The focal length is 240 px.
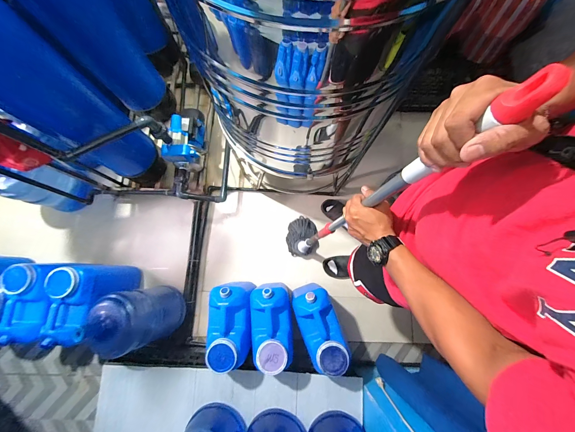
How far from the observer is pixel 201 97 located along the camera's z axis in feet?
5.283

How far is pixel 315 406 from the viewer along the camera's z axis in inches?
42.59

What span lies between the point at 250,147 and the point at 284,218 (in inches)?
22.36

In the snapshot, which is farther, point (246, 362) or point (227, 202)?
point (227, 202)

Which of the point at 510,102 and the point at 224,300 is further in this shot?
the point at 224,300

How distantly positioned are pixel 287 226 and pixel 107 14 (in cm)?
125.8

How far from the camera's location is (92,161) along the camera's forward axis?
1.090 meters

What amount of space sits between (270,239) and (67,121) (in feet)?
3.474

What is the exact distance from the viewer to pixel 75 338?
0.873 m

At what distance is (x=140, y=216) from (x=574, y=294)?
5.519 feet

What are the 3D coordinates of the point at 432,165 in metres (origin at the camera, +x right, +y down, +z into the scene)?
(0.172, -0.060, 0.290)

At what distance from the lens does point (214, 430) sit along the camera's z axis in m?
0.935

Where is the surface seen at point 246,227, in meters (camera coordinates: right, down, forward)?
(-0.263, 0.072, 1.548)

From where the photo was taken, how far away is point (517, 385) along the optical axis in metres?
0.247

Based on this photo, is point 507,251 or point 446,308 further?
point 446,308

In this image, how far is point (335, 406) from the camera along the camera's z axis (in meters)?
1.079

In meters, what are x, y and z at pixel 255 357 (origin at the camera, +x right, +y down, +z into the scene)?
(-0.123, 0.548, 0.942)

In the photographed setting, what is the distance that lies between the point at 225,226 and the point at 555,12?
2023mm

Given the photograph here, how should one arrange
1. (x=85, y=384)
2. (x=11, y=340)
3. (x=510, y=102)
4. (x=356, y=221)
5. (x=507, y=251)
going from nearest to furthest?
(x=510, y=102) < (x=507, y=251) < (x=356, y=221) < (x=11, y=340) < (x=85, y=384)

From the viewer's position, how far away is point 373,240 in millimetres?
497

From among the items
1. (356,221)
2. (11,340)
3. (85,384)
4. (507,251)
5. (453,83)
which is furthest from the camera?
(453,83)

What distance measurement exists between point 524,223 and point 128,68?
157.3cm

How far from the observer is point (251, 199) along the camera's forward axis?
1.508 meters
